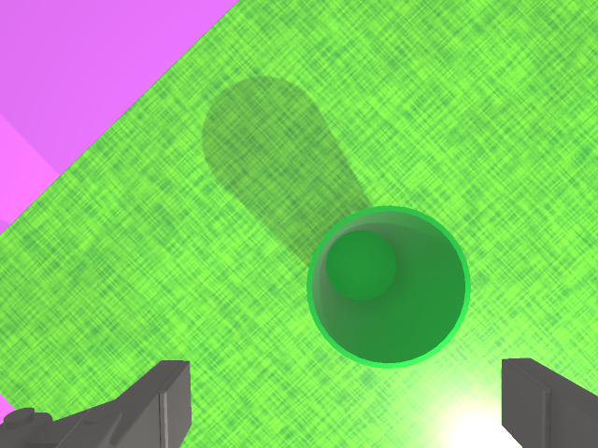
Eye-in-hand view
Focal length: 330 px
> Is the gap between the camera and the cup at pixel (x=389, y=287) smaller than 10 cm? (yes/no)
no
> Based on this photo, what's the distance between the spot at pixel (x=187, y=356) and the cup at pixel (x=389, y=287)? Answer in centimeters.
17.6 cm
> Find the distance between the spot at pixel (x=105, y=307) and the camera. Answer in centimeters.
27.3 cm
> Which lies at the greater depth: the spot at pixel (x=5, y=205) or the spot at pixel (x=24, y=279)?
the spot at pixel (x=5, y=205)
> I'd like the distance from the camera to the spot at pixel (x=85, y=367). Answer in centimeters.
27.4 cm
